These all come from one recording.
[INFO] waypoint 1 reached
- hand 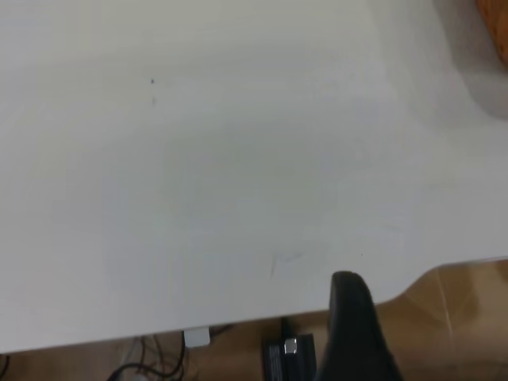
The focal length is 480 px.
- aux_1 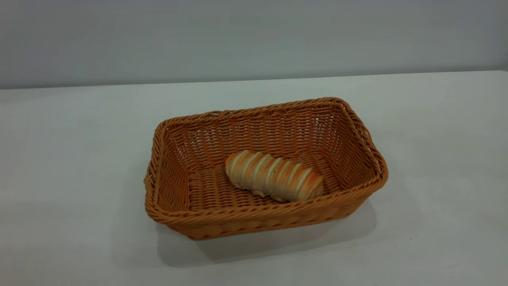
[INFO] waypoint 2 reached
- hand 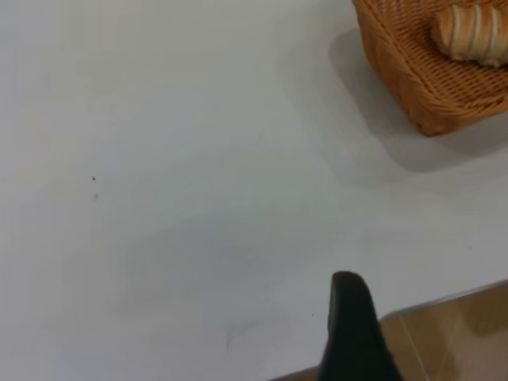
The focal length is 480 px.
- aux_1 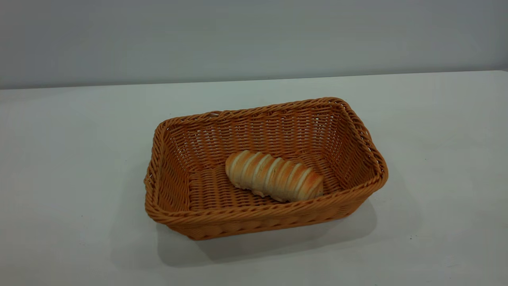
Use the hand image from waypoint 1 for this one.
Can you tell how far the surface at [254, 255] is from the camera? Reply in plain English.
The surface at [254, 255] sits 36.6cm from the camera.
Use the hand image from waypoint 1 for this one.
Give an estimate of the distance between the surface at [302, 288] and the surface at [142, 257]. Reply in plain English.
The real-world distance between the surface at [302, 288] and the surface at [142, 257] is approximately 12.1cm.
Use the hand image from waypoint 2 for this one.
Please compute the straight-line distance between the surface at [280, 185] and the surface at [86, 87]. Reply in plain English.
The estimated distance from the surface at [86, 87] to the surface at [280, 185] is 22.1cm.
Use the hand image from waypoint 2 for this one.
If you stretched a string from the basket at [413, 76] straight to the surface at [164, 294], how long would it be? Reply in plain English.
Straight-line distance, the basket at [413, 76] to the surface at [164, 294]: 24.8cm.
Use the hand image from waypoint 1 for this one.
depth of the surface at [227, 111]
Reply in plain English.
The estimated depth of the surface at [227, 111] from the camera is 40.9cm.
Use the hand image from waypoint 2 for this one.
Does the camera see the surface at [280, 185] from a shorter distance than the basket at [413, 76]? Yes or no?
No.
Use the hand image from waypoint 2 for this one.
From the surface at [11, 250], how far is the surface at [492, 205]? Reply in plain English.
distance from the surface at [11, 250] to the surface at [492, 205] is roughly 40.3cm
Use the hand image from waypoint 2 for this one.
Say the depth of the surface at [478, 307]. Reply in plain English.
The distance from the camera to the surface at [478, 307] is 37.7cm.
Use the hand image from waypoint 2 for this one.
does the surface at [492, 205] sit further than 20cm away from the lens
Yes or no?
Yes.
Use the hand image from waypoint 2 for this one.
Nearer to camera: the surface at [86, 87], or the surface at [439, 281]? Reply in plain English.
Between the surface at [86, 87] and the surface at [439, 281], the one that comes first in depth is the surface at [439, 281].
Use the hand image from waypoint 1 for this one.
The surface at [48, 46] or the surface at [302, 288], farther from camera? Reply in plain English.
Depth comparison of the surface at [48, 46] and the surface at [302, 288]: the farther is the surface at [48, 46].
